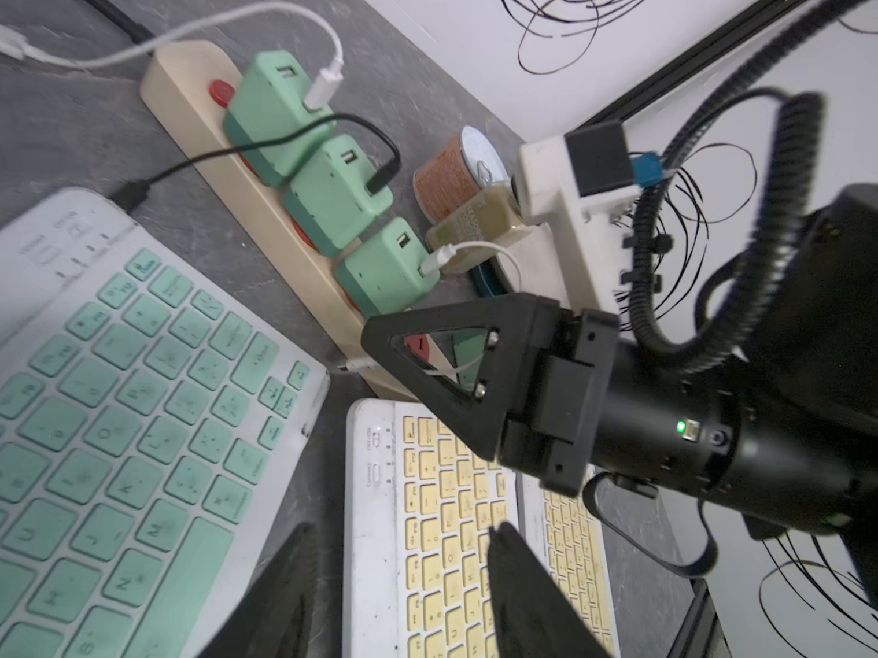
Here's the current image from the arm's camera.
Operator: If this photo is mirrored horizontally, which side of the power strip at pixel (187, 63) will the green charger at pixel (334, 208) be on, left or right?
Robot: left
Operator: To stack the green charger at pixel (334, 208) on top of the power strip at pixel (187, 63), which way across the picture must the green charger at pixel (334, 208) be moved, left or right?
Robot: left
